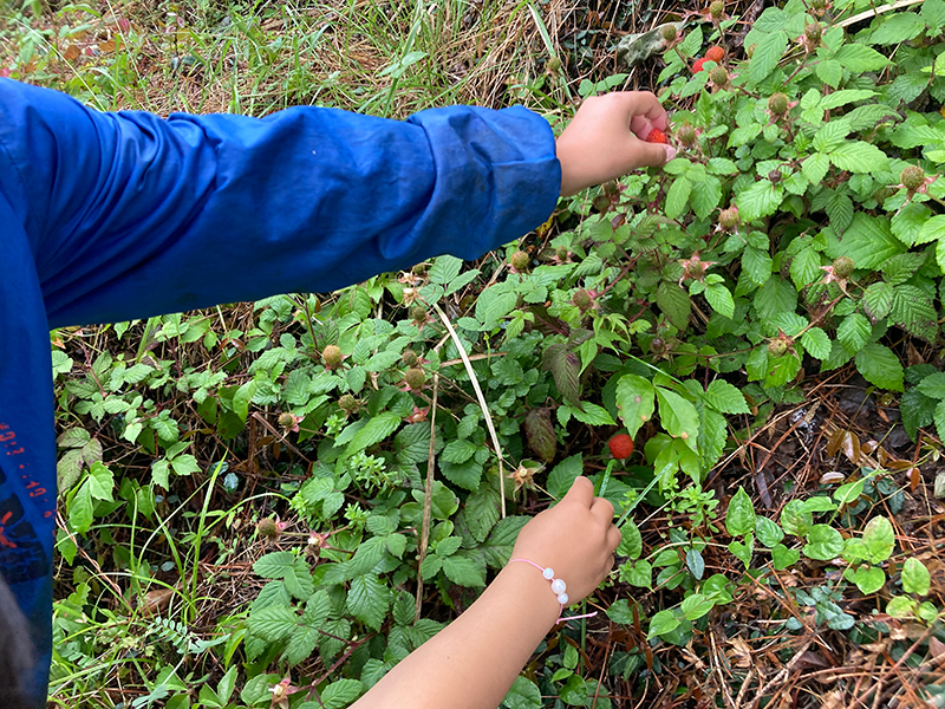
**Estimate how far from the lens the green leaf at column 634, row 402 is. (in inches) Round it.**
26 in.

**How wide is the green leaf at column 634, row 402 where the fingers would close on it, in inches? Round it.**
1 in.

**Could you tell me how long the pink bracelet cord is in the real world, in inches? Round it.**
2 in.

**How far away does the pink bracelet cord sit from the point where this was shot, in inches? Round it.**
22 in.

**Measure longest side of the green leaf at column 634, row 402. (in inches) Round it.**
2 in.

**In the actual world, the green leaf at column 634, row 402 is how far from the pink bracelet cord at column 555, row 590, in inches? Round it.**
7 in.

